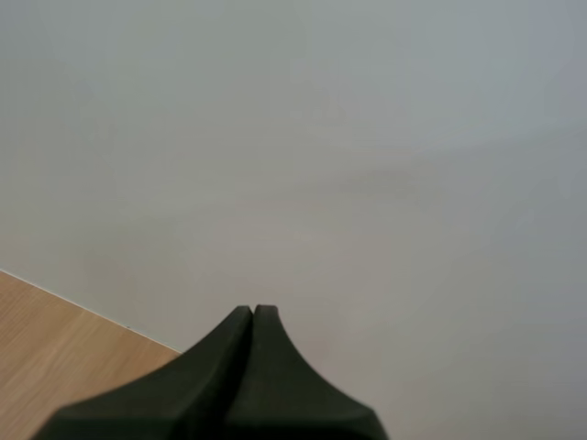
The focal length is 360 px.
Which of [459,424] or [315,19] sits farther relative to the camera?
[459,424]

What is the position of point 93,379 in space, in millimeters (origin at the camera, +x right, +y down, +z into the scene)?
(-225, 173, 390)

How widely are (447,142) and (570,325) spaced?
16.3 centimetres

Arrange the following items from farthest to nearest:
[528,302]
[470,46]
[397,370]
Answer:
[397,370] → [528,302] → [470,46]

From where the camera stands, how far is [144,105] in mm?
238

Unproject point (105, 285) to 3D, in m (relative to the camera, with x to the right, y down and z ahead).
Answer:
(-0.212, 0.069, 0.394)

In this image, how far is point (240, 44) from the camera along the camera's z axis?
0.196 m

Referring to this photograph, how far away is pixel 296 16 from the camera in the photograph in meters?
0.181

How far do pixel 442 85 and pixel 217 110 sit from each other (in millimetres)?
132

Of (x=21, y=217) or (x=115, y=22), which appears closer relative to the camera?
(x=115, y=22)

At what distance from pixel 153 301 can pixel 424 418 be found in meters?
0.309

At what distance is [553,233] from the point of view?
0.208 meters

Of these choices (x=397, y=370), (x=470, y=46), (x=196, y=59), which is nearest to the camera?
(x=470, y=46)

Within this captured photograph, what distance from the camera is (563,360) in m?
0.262

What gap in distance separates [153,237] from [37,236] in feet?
0.527

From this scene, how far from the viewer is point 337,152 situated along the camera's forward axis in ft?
0.717

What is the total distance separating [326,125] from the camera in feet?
0.690

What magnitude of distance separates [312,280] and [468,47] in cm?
19.3

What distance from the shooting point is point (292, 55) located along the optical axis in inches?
7.59

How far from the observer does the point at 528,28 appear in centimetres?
15.7

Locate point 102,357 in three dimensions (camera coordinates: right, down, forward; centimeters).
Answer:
(-22.5, 15.6, 40.9)

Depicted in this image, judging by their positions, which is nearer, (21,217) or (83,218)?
(83,218)

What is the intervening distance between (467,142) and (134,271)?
321 millimetres
